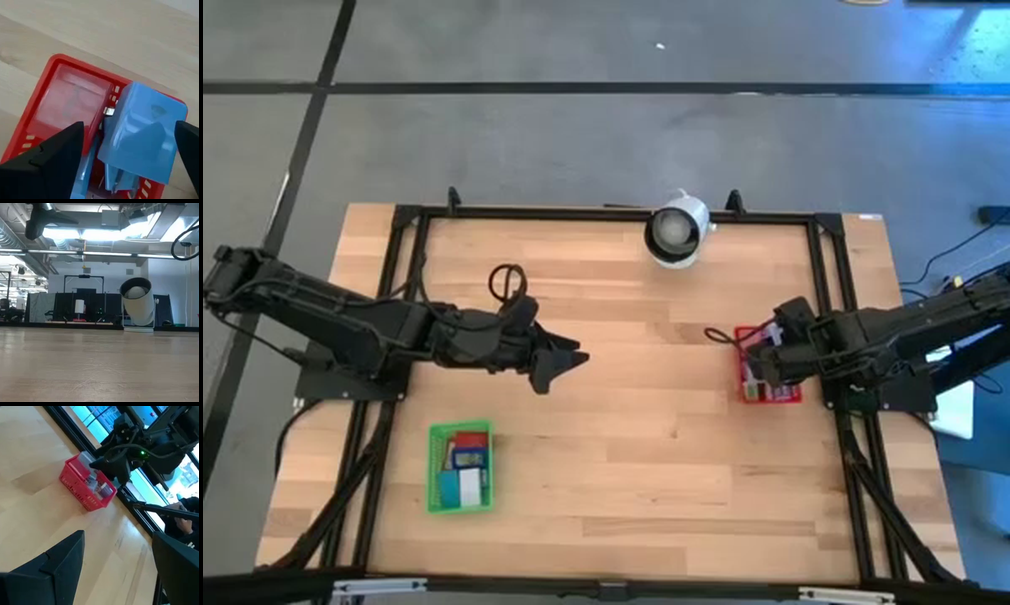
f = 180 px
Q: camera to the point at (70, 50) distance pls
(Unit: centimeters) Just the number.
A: 20.1
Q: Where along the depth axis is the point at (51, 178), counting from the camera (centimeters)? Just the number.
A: 6.6
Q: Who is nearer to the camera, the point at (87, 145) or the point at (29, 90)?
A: point at (87, 145)
